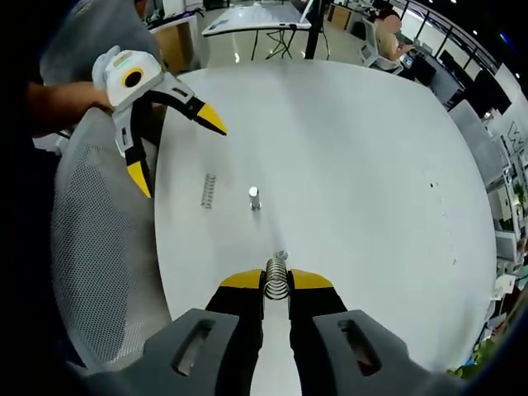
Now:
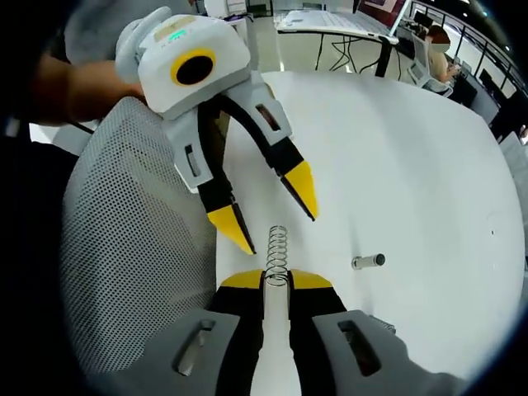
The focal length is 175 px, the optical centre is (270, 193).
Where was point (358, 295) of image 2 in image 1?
[263, 233]
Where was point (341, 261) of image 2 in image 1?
[245, 205]
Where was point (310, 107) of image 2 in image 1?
[230, 94]
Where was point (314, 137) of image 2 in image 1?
[228, 116]
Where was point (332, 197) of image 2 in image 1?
[237, 158]
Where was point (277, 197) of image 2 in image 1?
[196, 163]
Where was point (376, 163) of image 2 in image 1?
[280, 129]
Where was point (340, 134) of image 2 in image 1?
[250, 111]
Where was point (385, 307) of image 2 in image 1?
[294, 245]
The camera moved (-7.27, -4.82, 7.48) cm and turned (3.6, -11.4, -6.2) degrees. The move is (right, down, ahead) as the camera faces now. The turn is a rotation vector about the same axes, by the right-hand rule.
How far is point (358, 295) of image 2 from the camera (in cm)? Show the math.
In image 1: (263, 233)
Lens distortion: too large to triangulate
Depth by eye: about 16.1 cm
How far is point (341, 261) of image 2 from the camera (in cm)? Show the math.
In image 1: (245, 205)
Lens distortion: too large to triangulate
Depth by eye: about 18.2 cm
